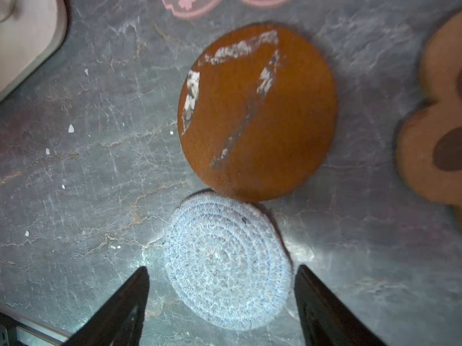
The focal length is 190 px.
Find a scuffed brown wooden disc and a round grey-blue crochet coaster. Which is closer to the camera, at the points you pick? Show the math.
Scuffed brown wooden disc: pixel (258, 114), depth ≈ 13.0 cm
Round grey-blue crochet coaster: pixel (228, 240), depth ≈ 15.7 cm
Compare the depths: 13.0 < 15.7
Closer: scuffed brown wooden disc
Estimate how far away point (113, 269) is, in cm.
20.5
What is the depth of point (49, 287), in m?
0.25
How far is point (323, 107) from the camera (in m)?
0.12
